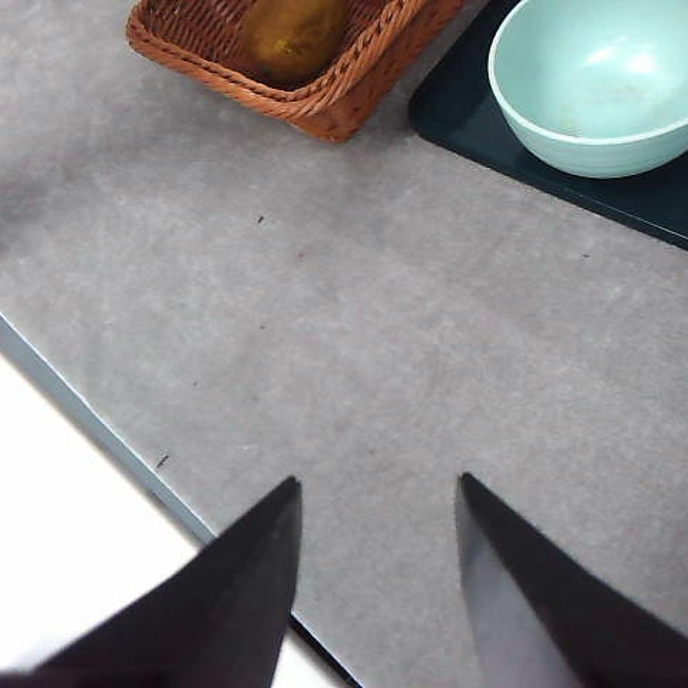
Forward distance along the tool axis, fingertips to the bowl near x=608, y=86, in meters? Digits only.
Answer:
0.285
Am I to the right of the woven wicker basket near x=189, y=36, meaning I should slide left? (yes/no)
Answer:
Yes.
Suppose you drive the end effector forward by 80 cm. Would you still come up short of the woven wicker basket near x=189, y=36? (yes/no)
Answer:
No.
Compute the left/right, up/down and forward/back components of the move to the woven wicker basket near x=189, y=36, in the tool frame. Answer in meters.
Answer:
left 0.130, up 0.107 and forward 0.400
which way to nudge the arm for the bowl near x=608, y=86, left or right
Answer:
right
